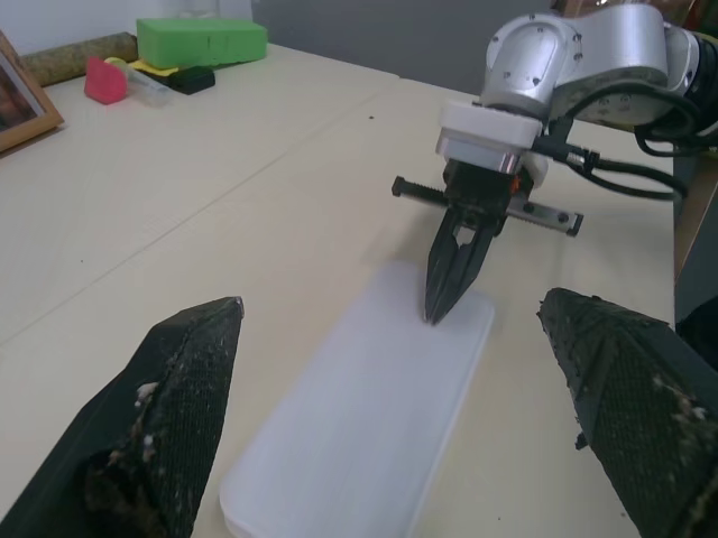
In the depth comparison of point (373, 517) and point (420, 327), the closer one is point (373, 517).
The Euclidean distance from point (375, 237) to point (63, 142) measures 37 centimeters.
Point (214, 79) appears at a camera distance of 62 centimeters.
